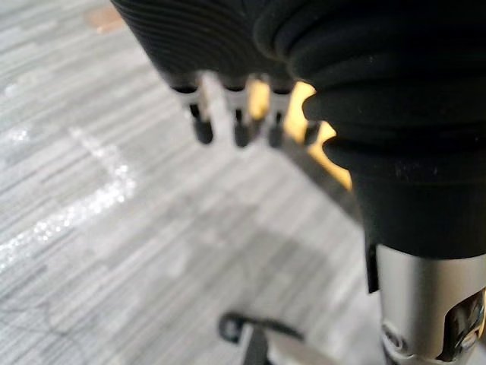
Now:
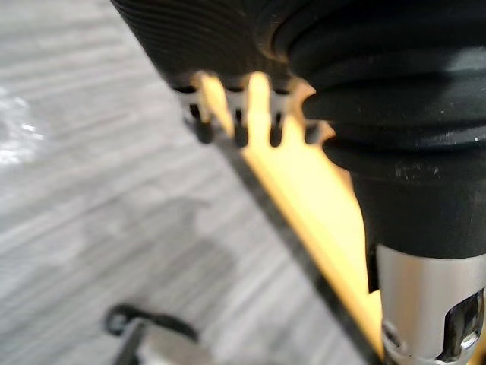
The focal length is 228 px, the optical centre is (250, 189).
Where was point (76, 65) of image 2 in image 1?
[147, 106]
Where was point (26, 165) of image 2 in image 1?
[129, 201]
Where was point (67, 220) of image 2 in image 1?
[169, 241]
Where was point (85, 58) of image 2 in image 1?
[152, 98]
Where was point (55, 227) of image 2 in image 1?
[161, 250]
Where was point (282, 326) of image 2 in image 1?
hidden
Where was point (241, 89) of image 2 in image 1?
on the gripper
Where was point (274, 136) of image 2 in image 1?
on the gripper
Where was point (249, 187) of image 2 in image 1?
[320, 183]
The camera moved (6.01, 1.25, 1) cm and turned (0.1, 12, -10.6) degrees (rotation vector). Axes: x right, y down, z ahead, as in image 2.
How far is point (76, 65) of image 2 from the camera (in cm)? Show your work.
In image 1: (147, 106)
Lens distortion: small
With the camera's turn undone = (147, 106) rotated by (-0.1, -12, 10.6) degrees = (103, 72)
Shift in x = 103 - 76 = 27 px
Pixels from centre = 103 - 250 = -147 px
Depth = (focal length · move right - pixels from centre · move ahead) / shift = (228 · 6.01 - (-147) · 1) / 27 = (1370.28 - (-147)) / 27 = 1517.28 / 27 = 56.2 cm
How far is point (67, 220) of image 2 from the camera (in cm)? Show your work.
In image 1: (169, 241)
Lens distortion: small
With the camera's turn undone = (169, 241) rotated by (-0.1, -12, 10.6) degrees = (101, 225)
Shift in x = 101 - 67 = 34 px
Pixels from centre = 101 - 250 = -149 px
Depth = (focal length · move right - pixels from centre · move ahead) / shift = (228 · 6.01 - (-149) · 1) / 34 = (1370.28 - (-149)) / 34 = 1519.28 / 34 = 44.7 cm
